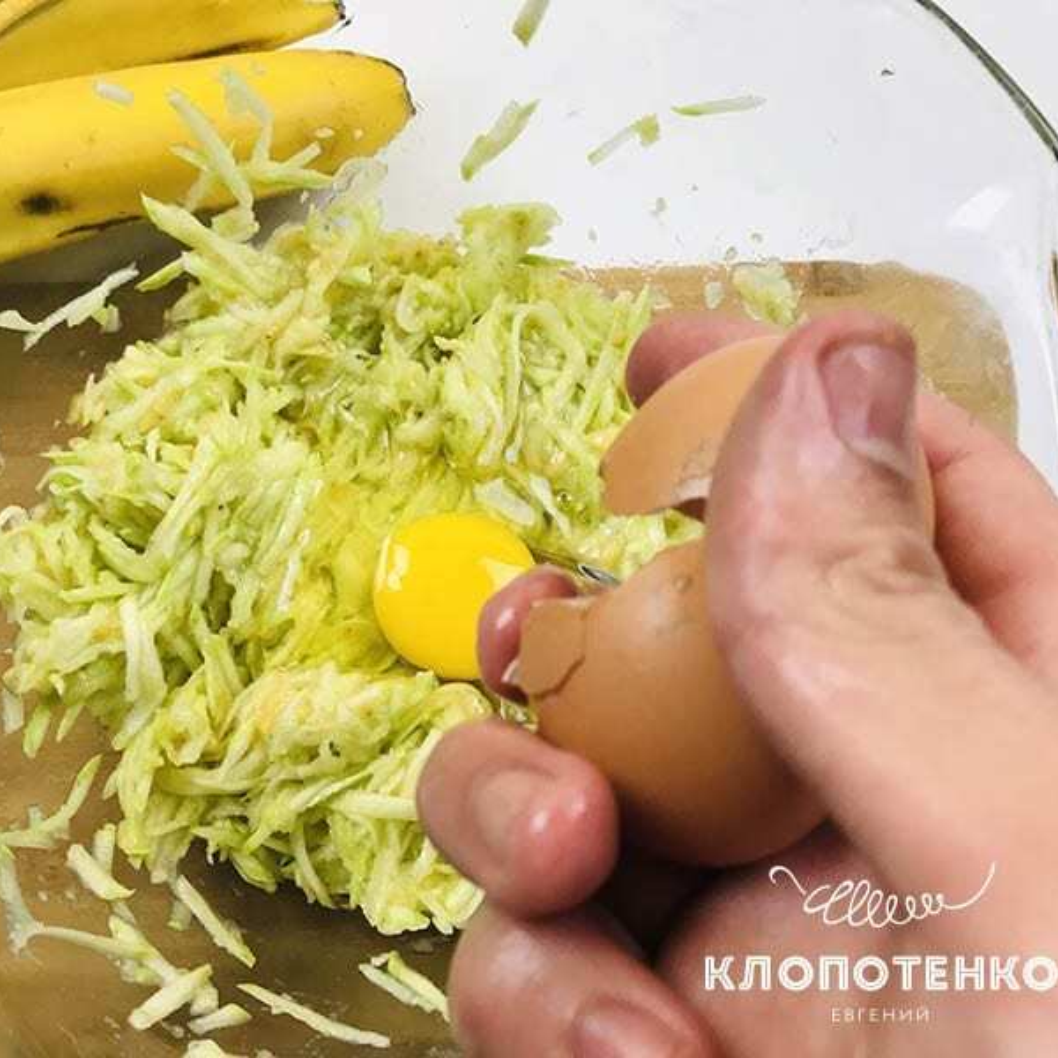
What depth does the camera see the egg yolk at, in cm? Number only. 44.9
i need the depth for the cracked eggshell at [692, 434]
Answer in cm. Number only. 30.8
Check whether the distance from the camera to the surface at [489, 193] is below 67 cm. yes
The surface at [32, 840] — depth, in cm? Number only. 44.0
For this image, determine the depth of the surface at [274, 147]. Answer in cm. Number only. 47.8
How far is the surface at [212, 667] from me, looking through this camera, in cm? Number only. 45.3
